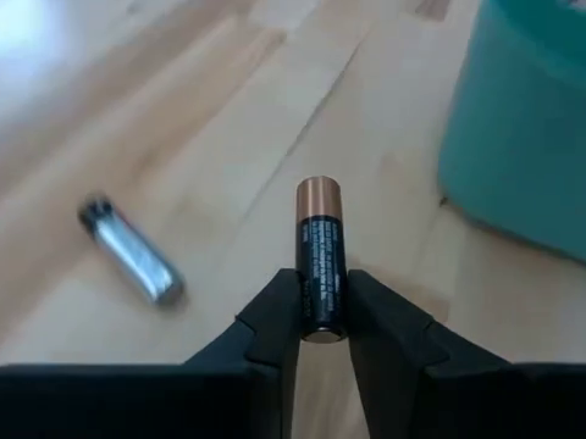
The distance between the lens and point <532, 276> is 17 cm.
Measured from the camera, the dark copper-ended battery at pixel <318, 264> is 11 cm away.
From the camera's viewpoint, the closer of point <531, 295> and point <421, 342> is point <421, 342>.
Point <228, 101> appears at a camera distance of 22 cm.
